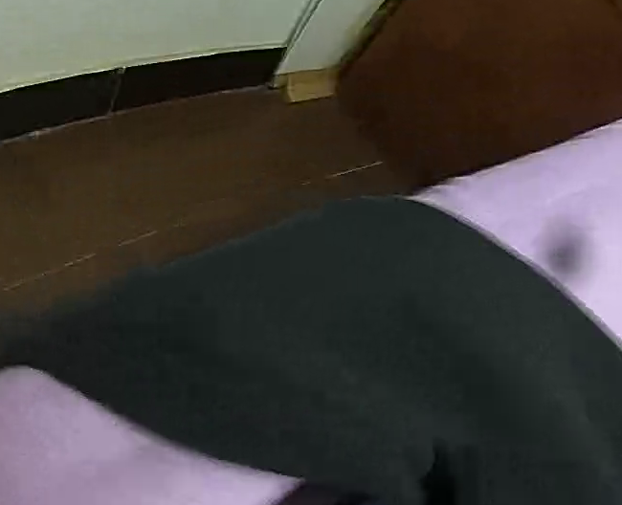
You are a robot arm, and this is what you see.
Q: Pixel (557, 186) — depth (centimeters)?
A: 24.9
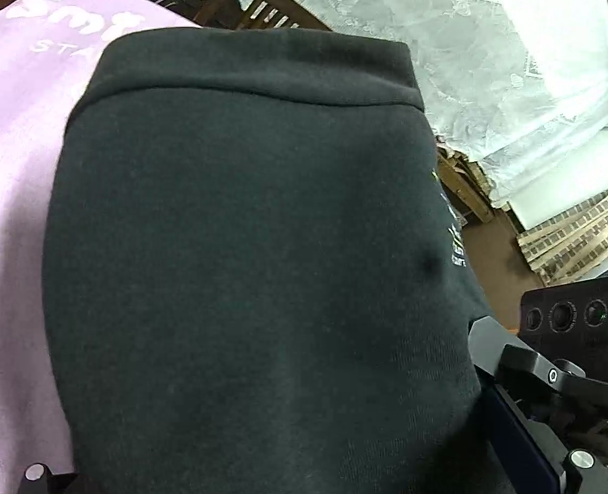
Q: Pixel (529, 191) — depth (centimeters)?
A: 144.7
